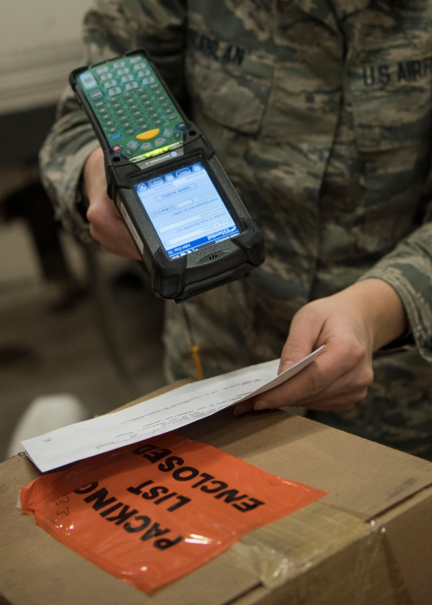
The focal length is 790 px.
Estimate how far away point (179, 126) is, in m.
0.72
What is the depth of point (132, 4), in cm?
86.7
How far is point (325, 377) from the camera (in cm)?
66.4
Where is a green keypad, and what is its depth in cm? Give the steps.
Position in the image: (133, 108)
Edges: (99, 66), (165, 150)
Apparent size = sqrt((165 - 99)**2 + (150 - 66)**2) = 107 px
Physical size ~ 10.0 cm
Depth = focal length * physical size / apparent size = 790 * 10.0 / 107 = 73.8 cm
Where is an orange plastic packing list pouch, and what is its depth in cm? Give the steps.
Position in the image: (158, 508)
Edges: (27, 513), (323, 493)
Apparent size = sqrt((323 - 27)**2 + (513 - 493)**2) = 297 px
Physical size ~ 21.0 cm
Depth = focal length * physical size / apparent size = 790 * 21.0 / 297 = 55.9 cm
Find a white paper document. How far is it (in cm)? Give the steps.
Position in the image: (157, 414)
Edges: (31, 458), (322, 349)
Apparent size = sqrt((322 - 31)**2 + (458 - 349)**2) = 311 px
Physical size ~ 25.0 cm
Depth = focal length * physical size / apparent size = 790 * 25.0 / 311 = 63.5 cm
